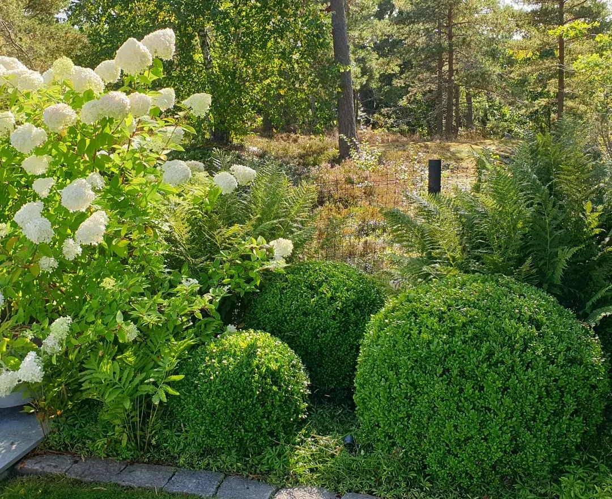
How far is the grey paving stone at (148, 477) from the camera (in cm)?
261.3
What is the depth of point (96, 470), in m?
2.689
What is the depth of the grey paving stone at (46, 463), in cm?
274.8
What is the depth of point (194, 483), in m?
2.535
